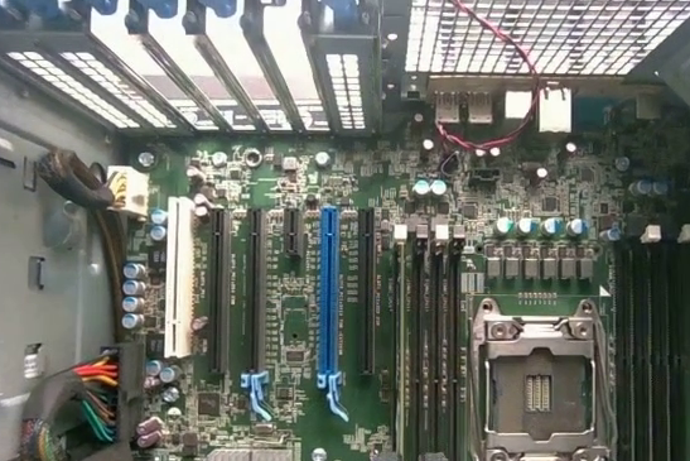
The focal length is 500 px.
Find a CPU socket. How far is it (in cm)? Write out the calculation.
Position in the image: (539, 389)
Endpoints: (469, 392), (597, 392)
Apparent span = 597 - 469 = 128 px
True span: about 7.2 cm
Distance from the camera = focal length * true span / apparent span = 500 * 7.2 / 128 = 28.1 cm
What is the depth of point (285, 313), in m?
0.279
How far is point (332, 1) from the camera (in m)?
0.166
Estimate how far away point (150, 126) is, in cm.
26.9
